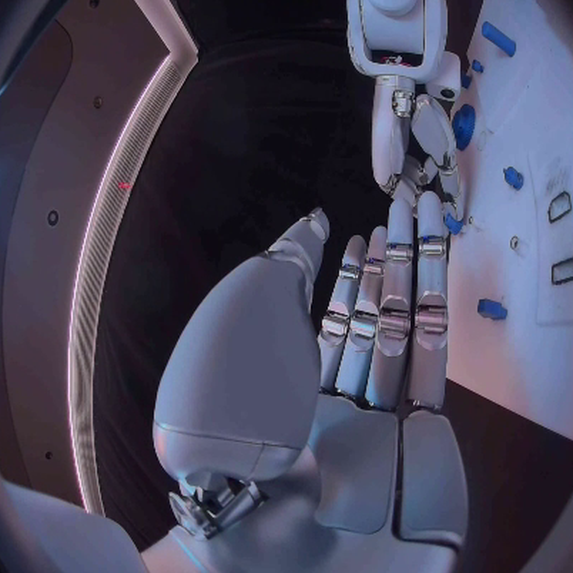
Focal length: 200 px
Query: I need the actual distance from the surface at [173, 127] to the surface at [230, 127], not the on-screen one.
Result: Around 0.46 m
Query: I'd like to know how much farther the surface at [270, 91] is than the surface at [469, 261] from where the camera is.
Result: Around 0.55 m
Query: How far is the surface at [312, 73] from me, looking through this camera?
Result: Around 0.67 m
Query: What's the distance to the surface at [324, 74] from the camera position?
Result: Around 0.66 m
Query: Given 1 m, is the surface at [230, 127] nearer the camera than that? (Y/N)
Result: Y
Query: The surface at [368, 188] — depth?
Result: Around 0.56 m
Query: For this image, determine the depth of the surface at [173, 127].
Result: Around 0.88 m
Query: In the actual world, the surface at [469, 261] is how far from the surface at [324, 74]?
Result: Around 0.88 m
